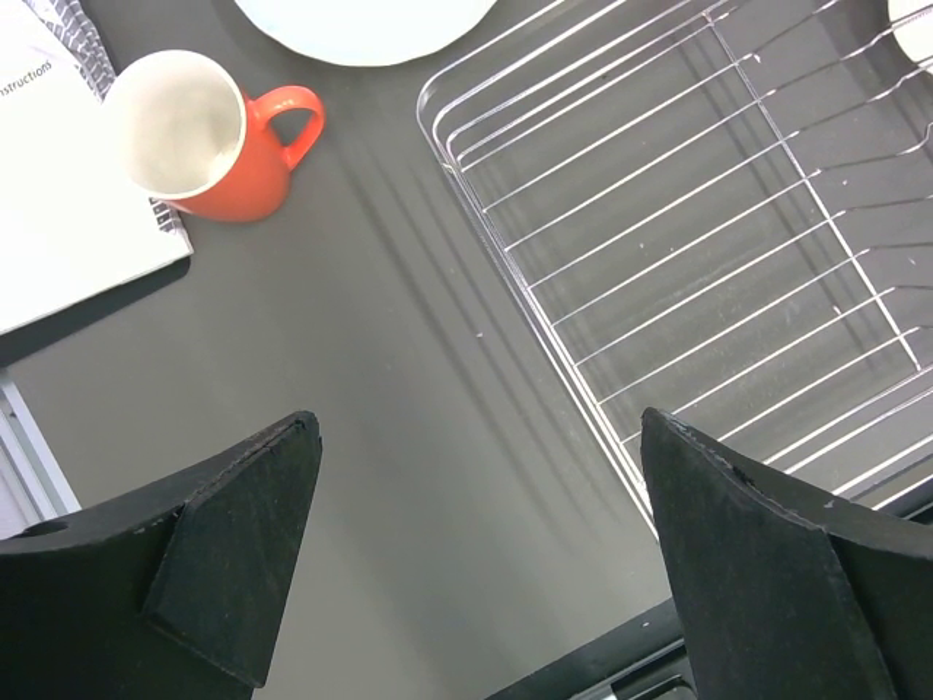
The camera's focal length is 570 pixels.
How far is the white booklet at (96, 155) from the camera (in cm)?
41.0
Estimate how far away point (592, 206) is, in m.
0.40
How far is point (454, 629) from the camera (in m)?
0.40
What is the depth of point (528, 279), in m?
0.40
